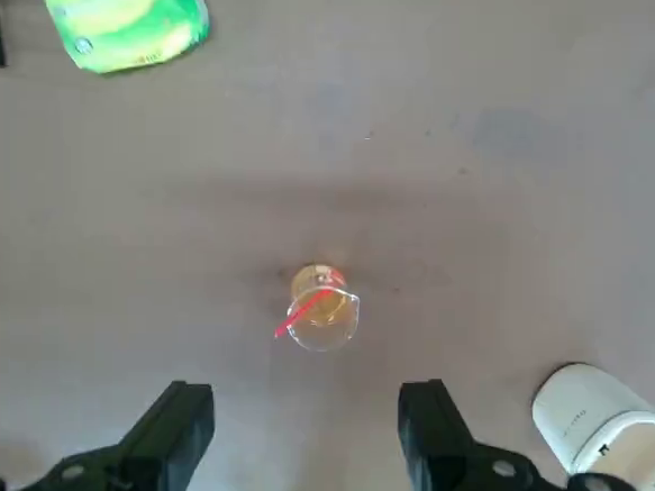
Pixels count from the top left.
Prompt: I want to know how far the spot at (27, 218) is from the camera.
Response: 0.518 m.

Prompt: From where this photo was taken, how far away is the spot at (30, 138)?
Response: 0.495 m.

Prompt: In three-dimensional space, how far apart are the spot at (493, 270) and the spot at (631, 442)?
Response: 0.265 m.

Prompt: How far is the spot at (155, 307) from where the picture was taken?
Response: 0.557 m.

Prompt: Is the gap between the camera and the spot at (497, 51) smaller than 1 m? True or false?
Response: True.

